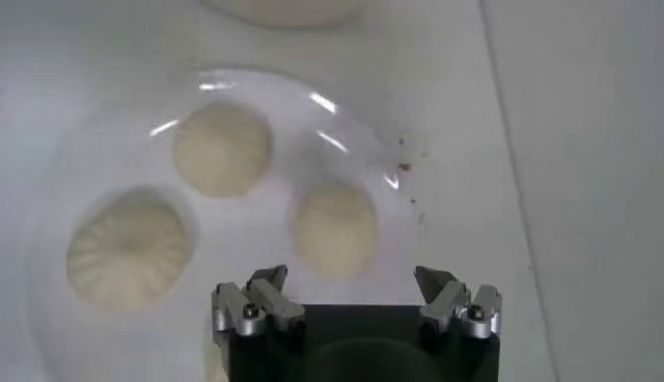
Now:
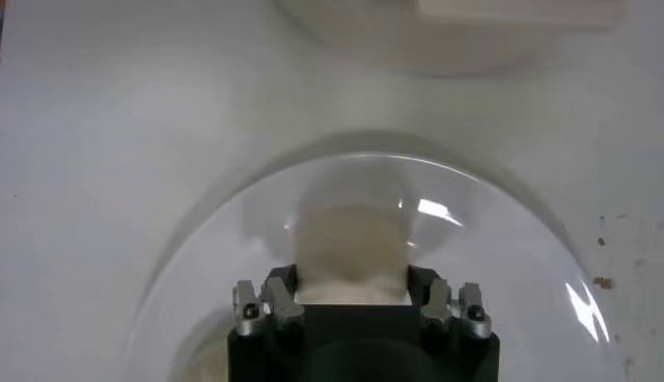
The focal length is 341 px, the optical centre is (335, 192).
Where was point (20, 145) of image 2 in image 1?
out of view
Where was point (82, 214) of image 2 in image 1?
out of view
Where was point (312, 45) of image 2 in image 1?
out of view
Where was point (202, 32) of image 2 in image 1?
out of view
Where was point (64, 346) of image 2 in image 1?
out of view
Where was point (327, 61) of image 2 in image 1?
out of view
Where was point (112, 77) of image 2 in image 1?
out of view
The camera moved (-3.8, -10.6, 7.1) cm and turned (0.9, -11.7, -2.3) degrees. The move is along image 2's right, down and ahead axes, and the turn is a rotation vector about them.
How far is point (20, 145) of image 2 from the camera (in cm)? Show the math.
In image 1: out of view, so can't triangulate
Depth by eye ≈ 24.4 cm
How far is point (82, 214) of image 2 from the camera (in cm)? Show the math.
In image 1: out of view, so can't triangulate
Depth by eye ≈ 23.9 cm
